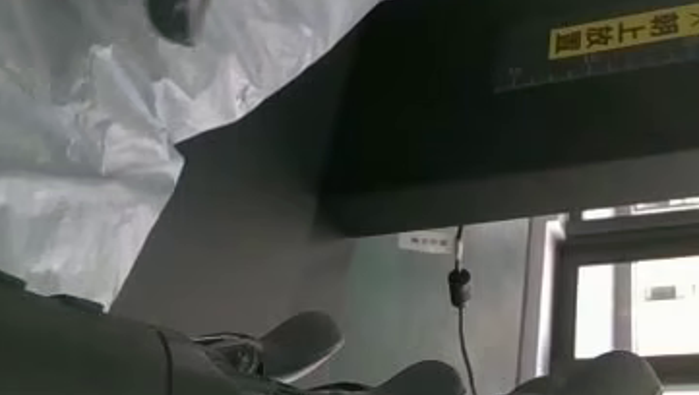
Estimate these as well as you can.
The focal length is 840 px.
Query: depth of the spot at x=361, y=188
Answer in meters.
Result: ~0.429 meters
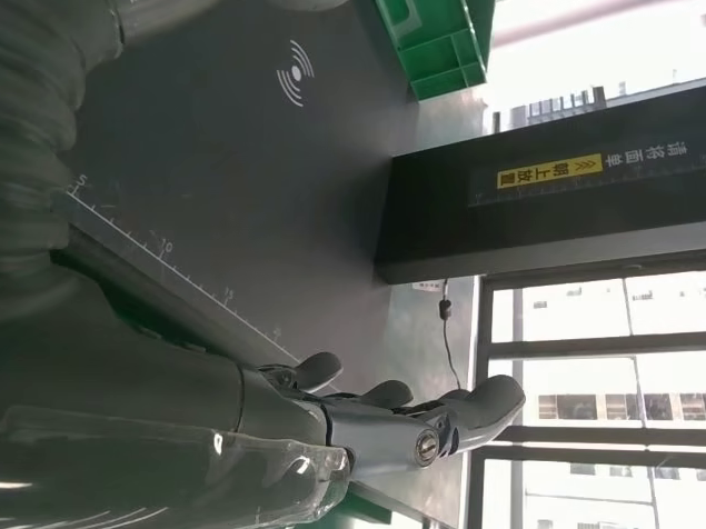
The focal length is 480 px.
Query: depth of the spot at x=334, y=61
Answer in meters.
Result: ~0.452 meters
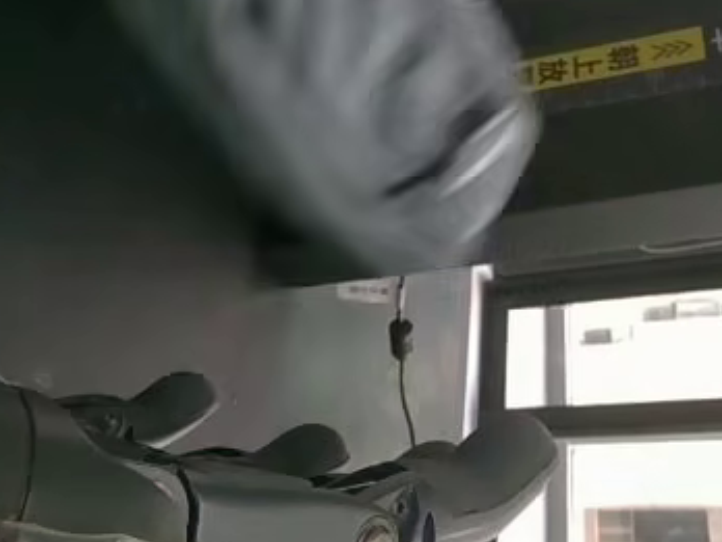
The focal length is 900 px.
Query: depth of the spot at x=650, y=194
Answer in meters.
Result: ~0.373 meters
